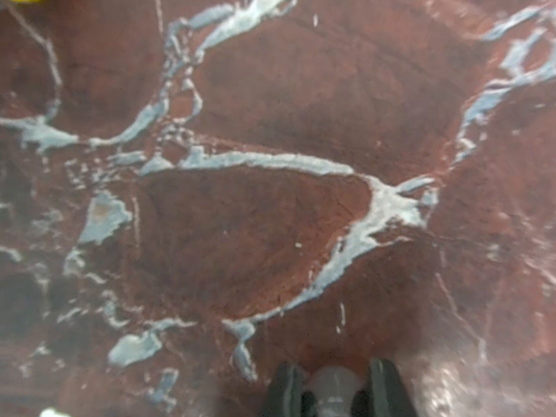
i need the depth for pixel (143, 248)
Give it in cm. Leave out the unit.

11.0

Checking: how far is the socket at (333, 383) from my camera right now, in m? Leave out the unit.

0.090

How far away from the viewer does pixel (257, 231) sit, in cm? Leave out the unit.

10.7

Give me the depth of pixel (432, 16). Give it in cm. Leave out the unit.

9.5

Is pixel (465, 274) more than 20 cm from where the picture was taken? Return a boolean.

False

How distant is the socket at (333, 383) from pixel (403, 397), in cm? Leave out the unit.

1.6

